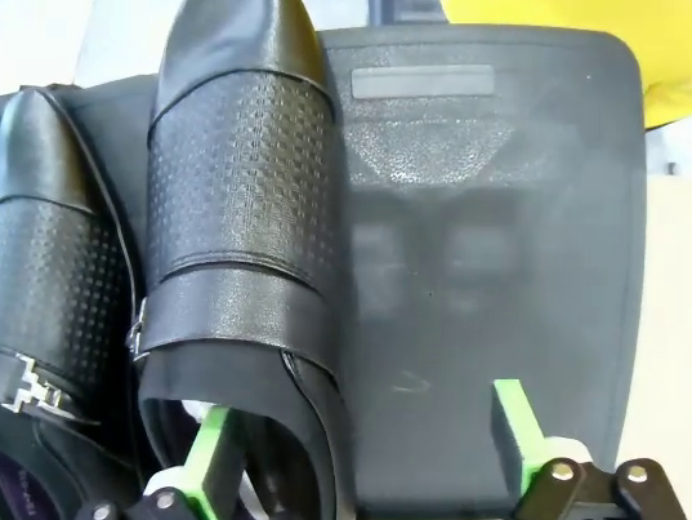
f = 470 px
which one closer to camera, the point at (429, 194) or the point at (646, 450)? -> the point at (429, 194)
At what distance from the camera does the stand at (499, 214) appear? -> approx. 20.3 cm
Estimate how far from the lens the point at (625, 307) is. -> approx. 20.1 cm
